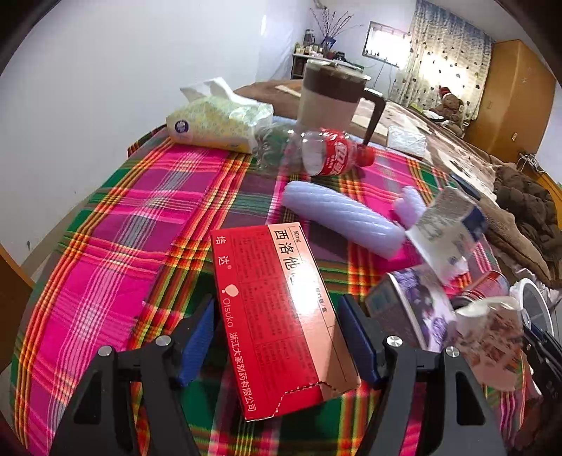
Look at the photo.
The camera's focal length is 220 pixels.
Distance of pixel column 180, row 279 from the lens?
Options: 14.4 centimeters | 30.4 centimeters
14.4 centimeters
Distance of pixel column 349, row 301 from the lens?
Options: 16.4 centimeters | 26.7 centimeters | 10.1 centimeters | 43.5 centimeters
10.1 centimeters
Distance of pixel column 196, row 116 from the lens?
Options: 23.5 centimeters | 41.4 centimeters | 13.3 centimeters
23.5 centimeters
Distance of pixel column 333, row 148 from the lens?
Options: 21.1 centimeters | 35.4 centimeters
21.1 centimeters
Distance of pixel column 117, row 349 from the lens?
Options: 31.9 centimeters | 21.7 centimeters | 14.8 centimeters | 10.1 centimeters
10.1 centimeters
Distance of pixel column 248, row 198 from the lens?
Options: 20.6 centimeters | 13.6 centimeters | 31.2 centimeters | 9.0 centimeters
20.6 centimeters
Depth to pixel column 276, row 263, please.
Options: 12.0 centimeters | 5.6 centimeters | 25.8 centimeters
12.0 centimeters
